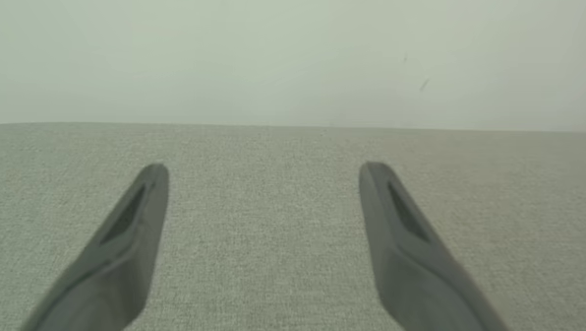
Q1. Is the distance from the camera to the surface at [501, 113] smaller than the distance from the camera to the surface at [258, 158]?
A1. nope

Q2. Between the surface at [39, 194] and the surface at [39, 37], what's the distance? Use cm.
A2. 33.0 cm

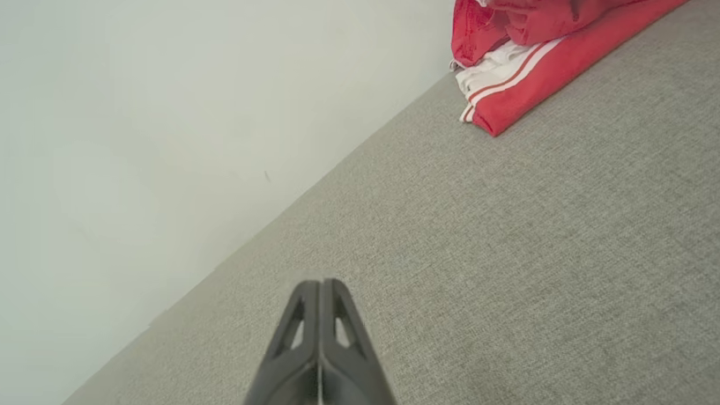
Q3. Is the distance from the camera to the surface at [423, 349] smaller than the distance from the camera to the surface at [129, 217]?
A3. yep

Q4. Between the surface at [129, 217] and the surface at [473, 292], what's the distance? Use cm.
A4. 59.1 cm

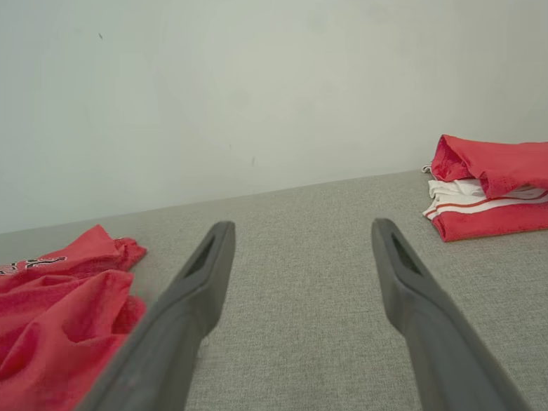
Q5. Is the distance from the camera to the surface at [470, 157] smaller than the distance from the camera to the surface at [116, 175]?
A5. yep

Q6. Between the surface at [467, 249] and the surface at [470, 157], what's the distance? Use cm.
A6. 13.3 cm

